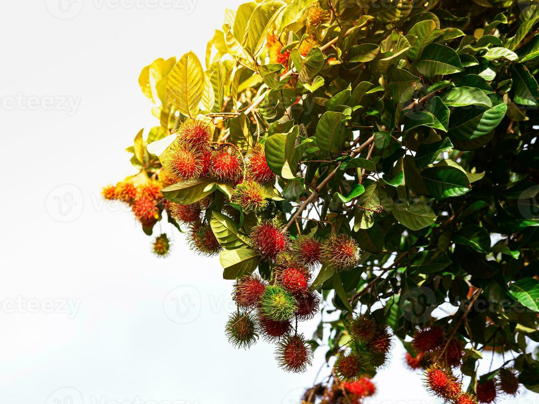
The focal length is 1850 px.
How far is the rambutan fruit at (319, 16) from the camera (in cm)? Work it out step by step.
Opposite edges: (306, 16), (331, 16)
True span ~ 3.9 cm
Span in the image = 331 - 306 = 25 px
Distance from the camera = focal length * true span / span in the image = 1850 * 3.9 / 25 = 288.6 cm
